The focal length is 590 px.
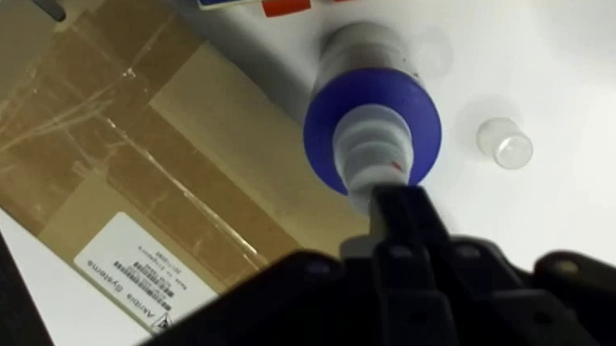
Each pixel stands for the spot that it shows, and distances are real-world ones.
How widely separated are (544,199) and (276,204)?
0.173 m

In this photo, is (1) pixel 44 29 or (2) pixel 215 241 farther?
(2) pixel 215 241

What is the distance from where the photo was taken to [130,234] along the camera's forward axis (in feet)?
1.075

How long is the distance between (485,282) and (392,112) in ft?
0.329

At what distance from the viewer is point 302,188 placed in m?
0.317

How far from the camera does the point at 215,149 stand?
12.06 inches

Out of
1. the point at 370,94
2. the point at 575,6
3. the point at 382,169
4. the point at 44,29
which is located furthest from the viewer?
the point at 575,6

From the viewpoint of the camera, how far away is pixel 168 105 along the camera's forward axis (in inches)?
11.71

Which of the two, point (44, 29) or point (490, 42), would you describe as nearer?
point (44, 29)

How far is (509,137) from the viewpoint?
1.072 feet

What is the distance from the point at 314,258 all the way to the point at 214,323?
27 millimetres

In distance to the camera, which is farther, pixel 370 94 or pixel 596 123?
pixel 596 123

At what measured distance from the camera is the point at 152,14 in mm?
292

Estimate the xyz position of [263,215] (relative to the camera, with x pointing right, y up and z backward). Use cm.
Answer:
(-2.4, -2.3, -31.6)

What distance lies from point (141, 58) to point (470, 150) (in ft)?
0.658

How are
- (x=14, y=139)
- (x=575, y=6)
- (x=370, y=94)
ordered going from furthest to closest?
1. (x=575, y=6)
2. (x=14, y=139)
3. (x=370, y=94)

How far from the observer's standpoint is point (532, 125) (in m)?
0.360

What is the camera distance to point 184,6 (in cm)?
34.4

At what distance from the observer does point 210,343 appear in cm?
9.7

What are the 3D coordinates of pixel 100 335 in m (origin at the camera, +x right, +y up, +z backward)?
(-0.145, -0.114, -0.414)

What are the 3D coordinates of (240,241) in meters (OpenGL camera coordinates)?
(-0.037, -0.037, -0.322)

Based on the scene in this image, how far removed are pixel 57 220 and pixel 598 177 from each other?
0.320 m

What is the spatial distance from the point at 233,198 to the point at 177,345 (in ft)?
0.716
